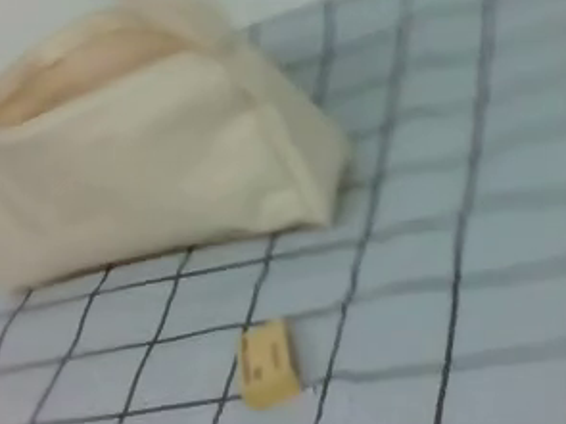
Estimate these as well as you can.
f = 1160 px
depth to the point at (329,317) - 48.0 cm
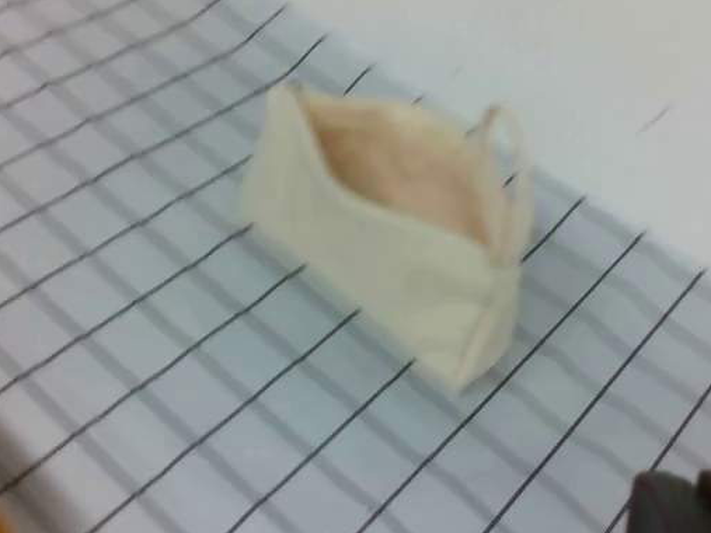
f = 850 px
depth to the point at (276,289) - 54.4 cm
